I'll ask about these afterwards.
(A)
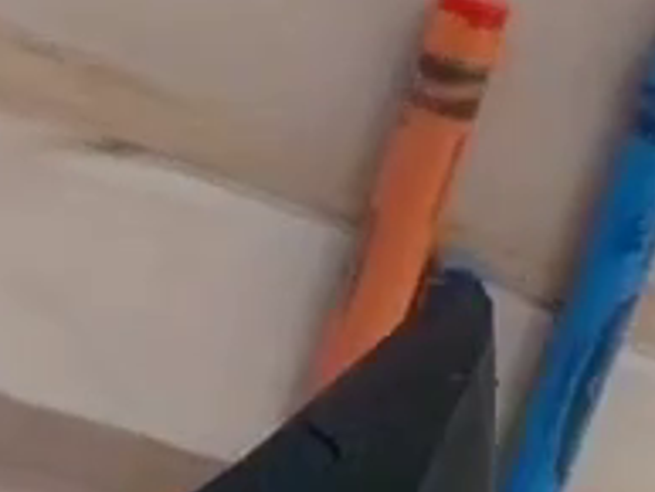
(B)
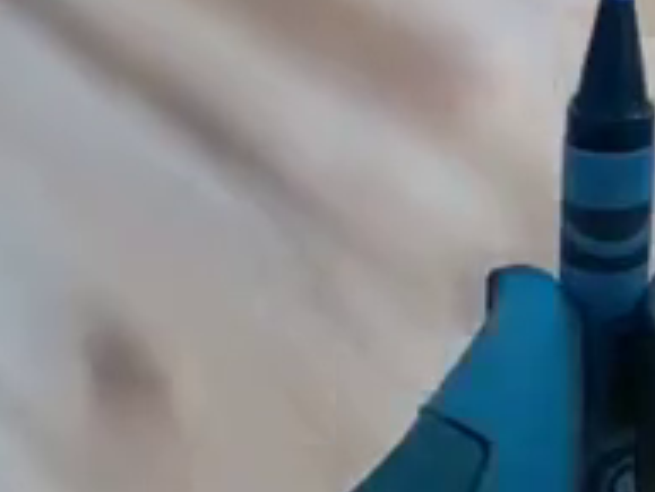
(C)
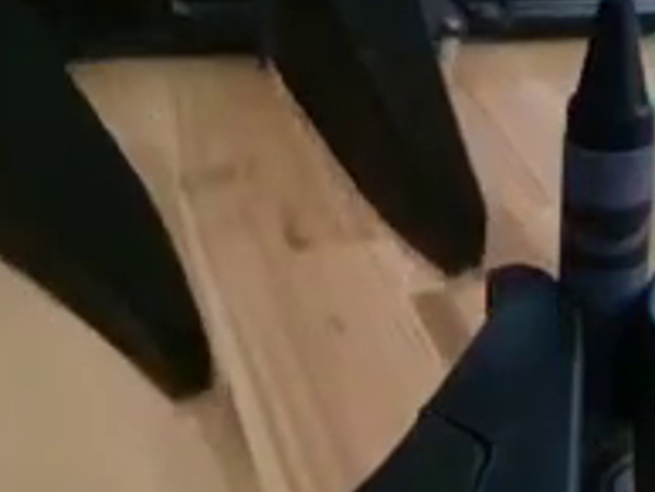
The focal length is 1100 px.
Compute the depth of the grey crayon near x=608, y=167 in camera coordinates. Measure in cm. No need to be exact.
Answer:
The distance between the lens and the grey crayon near x=608, y=167 is 9 centimeters.
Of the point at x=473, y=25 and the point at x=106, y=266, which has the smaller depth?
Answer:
The point at x=473, y=25 and the point at x=106, y=266 differ in depth, and the closer of them is the point at x=106, y=266.
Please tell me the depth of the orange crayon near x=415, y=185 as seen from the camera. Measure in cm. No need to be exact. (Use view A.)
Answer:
The camera sees the orange crayon near x=415, y=185 at a depth of 13 centimeters.
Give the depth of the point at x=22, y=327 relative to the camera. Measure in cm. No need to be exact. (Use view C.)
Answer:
The picture puts the point at x=22, y=327 at a depth of 47 centimeters.
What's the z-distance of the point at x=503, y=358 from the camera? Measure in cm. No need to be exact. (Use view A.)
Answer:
The picture puts the point at x=503, y=358 at a depth of 15 centimeters.
